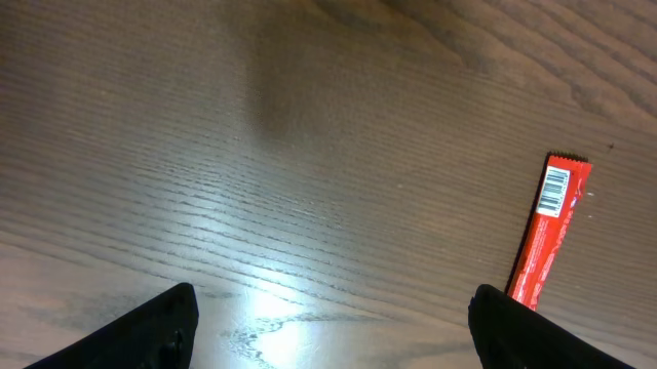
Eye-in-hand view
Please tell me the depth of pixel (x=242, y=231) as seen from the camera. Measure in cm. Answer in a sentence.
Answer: The estimated depth of pixel (x=242, y=231) from the camera is 21.0 cm.
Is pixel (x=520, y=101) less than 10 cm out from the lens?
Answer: no
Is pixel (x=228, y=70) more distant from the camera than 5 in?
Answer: yes
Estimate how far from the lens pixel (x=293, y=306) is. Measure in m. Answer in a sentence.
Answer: Pixel (x=293, y=306) lies at roughly 0.228 m from the camera.
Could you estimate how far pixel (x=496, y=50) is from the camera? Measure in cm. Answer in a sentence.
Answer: Relative to the camera, pixel (x=496, y=50) sits at a depth of 20.5 cm.
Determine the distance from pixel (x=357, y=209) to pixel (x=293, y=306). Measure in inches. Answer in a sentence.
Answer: Taking depth into account, pixel (x=357, y=209) and pixel (x=293, y=306) are 3.2 in apart.
